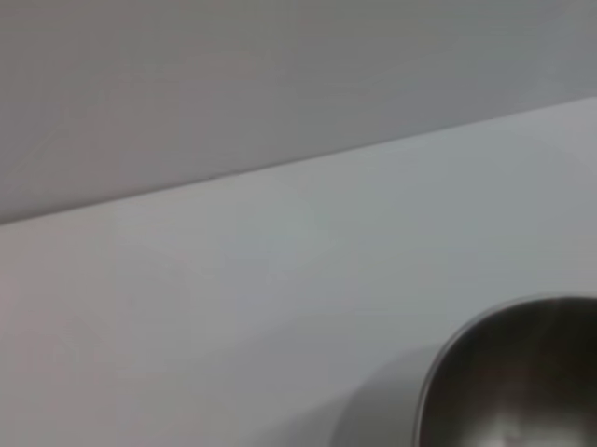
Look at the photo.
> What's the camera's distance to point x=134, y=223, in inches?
16.6in, roughly.
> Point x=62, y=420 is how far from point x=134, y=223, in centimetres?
They're about 15.8cm apart.
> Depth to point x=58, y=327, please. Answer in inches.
Roughly 13.7in.
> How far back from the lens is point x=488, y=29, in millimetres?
About 500mm from the camera.
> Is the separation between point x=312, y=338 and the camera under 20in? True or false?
true
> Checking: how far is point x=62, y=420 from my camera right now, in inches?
Looks like 12.0in.
